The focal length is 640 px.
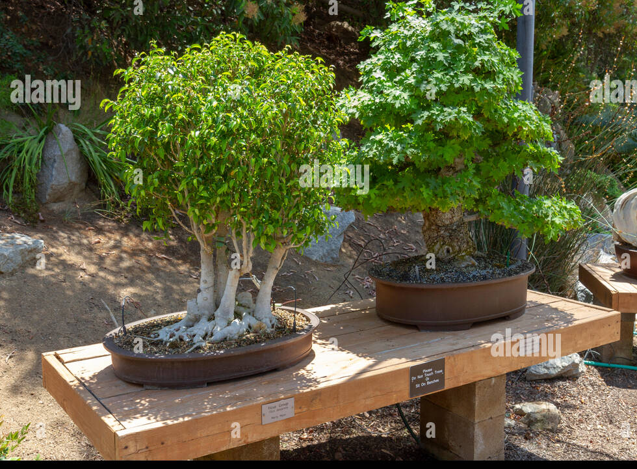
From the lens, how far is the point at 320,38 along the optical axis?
27.1 feet

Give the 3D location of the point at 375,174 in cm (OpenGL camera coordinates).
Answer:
(26, 27, -290)

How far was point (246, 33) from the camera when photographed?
587 centimetres

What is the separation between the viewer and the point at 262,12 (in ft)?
17.3

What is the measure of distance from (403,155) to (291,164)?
21.9 inches

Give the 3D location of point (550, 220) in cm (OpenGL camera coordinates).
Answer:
(106, 7, -291)

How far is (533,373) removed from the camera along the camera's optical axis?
4.10m

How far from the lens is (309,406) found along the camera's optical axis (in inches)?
85.8

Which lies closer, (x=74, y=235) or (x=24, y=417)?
(x=24, y=417)

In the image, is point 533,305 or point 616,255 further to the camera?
point 616,255

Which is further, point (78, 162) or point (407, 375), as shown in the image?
point (78, 162)

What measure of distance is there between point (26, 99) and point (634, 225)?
4.97 m

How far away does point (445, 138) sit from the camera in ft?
9.21

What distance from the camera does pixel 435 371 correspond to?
250 centimetres

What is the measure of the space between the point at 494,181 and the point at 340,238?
9.33ft

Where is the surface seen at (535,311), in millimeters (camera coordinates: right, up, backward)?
(1085, -383, -3189)

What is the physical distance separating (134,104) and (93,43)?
3.74 meters

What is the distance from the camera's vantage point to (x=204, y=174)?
2238 mm

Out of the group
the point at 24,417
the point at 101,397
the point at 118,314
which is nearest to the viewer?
the point at 101,397

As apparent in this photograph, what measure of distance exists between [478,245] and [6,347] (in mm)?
3007

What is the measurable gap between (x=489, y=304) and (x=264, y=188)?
1255mm

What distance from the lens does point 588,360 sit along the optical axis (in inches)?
178

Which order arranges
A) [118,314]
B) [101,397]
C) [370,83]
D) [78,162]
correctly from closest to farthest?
[101,397], [370,83], [118,314], [78,162]
